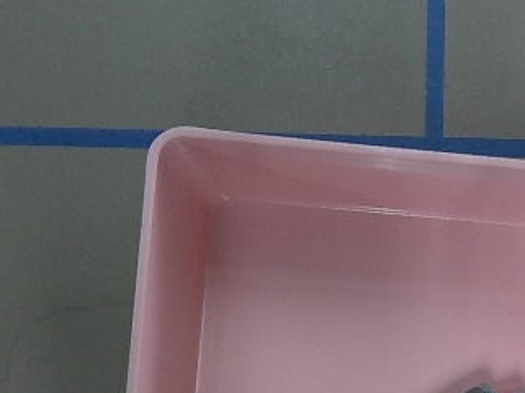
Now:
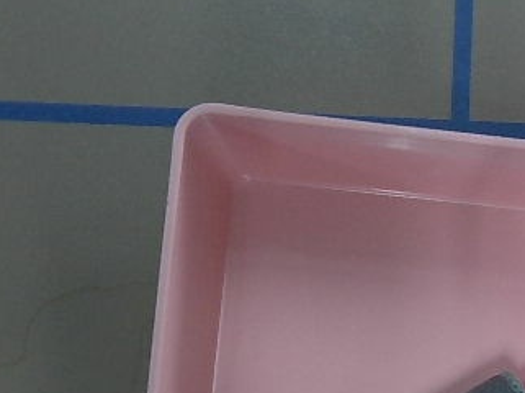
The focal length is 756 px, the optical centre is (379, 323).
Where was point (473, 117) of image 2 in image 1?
[447, 133]
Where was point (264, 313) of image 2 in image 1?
[244, 330]
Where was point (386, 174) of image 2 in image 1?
[361, 192]
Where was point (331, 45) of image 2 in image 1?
[306, 65]
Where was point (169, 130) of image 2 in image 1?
[144, 154]
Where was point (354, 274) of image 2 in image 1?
[332, 290]
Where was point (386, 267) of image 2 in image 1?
[364, 283]
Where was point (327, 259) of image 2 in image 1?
[306, 276]
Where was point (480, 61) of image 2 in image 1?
[452, 79]
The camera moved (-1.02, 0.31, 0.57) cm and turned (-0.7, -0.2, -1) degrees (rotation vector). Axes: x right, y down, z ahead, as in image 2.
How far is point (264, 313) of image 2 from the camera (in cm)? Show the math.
Match in image 1: (244, 330)
Lens distortion: small
Without the rotation = (244, 330) rotated by (0.7, 0.2, 1) degrees = (247, 318)
Parallax in x = 247 − 264 = -17 px
Pixels from centre = 247 − 379 = -132 px
Depth = (focal length × move right − pixels from centre × move ahead) / parallax = (756 × (-1.02) − (-132) × 0.57) / (-17) = (-771.12 − (-75.24)) / (-17) = -695.88 / (-17) = 40.9 cm
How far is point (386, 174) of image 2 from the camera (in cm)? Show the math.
Match in image 1: (361, 192)
Lens distortion: small
Without the rotation = (361, 192) rotated by (0.7, 0.2, 1) degrees = (366, 182)
Parallax in x = 366 − 386 = -20 px
Pixels from centre = 366 − 379 = -13 px
Depth = (focal length × move right − pixels from centre × move ahead) / parallax = (756 × (-1.02) − (-13) × 0.57) / (-20) = (-771.12 − (-7.41)) / (-20) = -763.71 / (-20) = 38.2 cm
